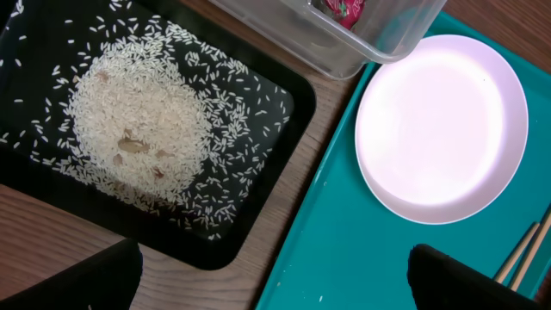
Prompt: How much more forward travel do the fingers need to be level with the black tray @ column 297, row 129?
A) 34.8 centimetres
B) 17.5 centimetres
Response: B)

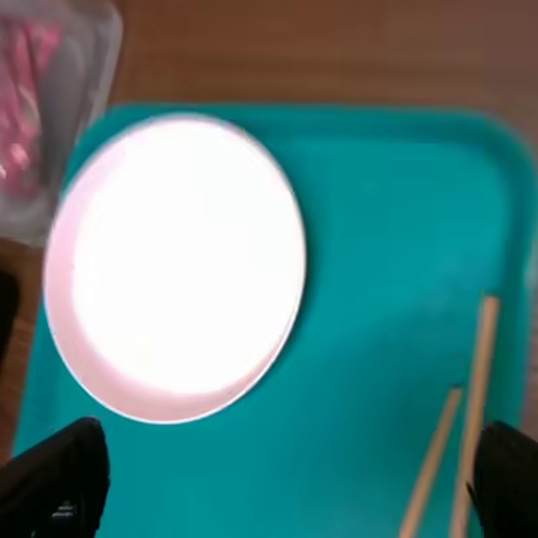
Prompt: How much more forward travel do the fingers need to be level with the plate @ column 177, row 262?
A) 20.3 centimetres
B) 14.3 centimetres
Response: A)

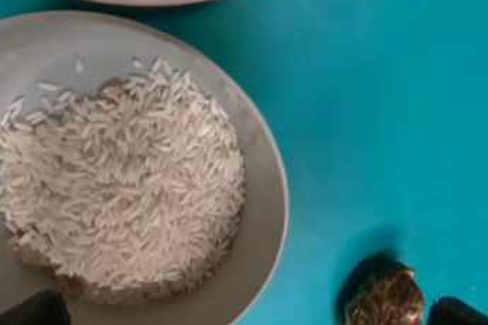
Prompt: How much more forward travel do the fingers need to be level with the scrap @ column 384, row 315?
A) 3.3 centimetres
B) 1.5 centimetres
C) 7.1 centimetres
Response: C)

